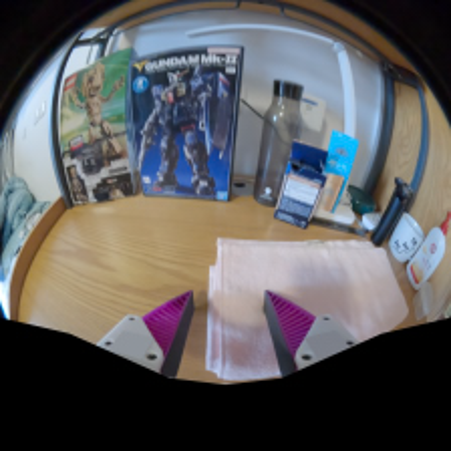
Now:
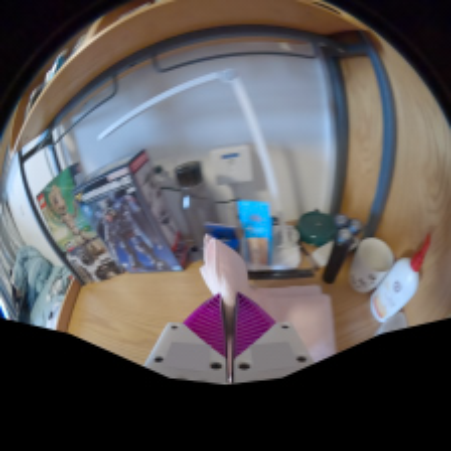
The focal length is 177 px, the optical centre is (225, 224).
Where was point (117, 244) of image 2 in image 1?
[157, 141]
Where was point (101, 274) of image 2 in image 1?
[102, 192]
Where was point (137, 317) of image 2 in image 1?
[154, 249]
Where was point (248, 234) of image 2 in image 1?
[328, 169]
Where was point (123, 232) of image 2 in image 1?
[179, 122]
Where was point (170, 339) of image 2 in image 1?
on the gripper
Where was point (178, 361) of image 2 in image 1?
on the gripper
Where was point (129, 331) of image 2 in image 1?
[135, 270]
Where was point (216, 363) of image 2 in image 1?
on the gripper
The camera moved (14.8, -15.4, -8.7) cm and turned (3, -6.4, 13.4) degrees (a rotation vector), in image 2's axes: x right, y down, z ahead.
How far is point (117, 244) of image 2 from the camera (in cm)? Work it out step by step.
Match in image 1: (157, 141)
Lens distortion: too large to triangulate
Estimated depth: about 38.2 cm
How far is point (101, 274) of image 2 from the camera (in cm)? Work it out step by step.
Match in image 1: (102, 192)
Lens distortion: too large to triangulate
Estimated depth: about 44.7 cm
